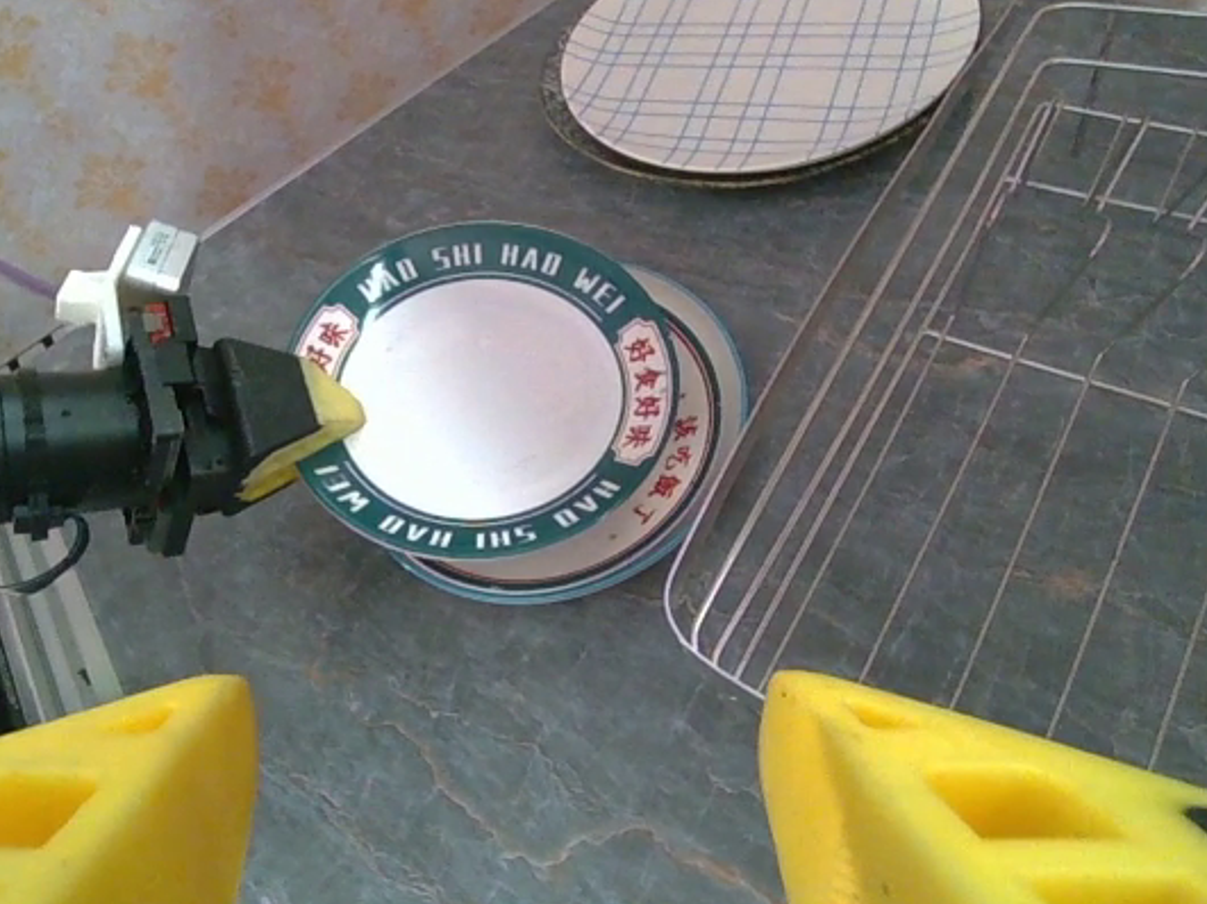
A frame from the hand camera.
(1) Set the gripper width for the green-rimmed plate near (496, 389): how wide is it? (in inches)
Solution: I'd say 5.7 inches.
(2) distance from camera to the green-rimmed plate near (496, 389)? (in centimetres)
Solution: Around 41.4 centimetres.
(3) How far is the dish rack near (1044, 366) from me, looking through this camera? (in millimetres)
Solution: I'd say 410 millimetres.
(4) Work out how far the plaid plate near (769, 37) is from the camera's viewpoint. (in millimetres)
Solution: That's 567 millimetres.
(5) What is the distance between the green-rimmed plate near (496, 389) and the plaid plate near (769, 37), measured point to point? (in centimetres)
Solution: Looks like 32.2 centimetres.
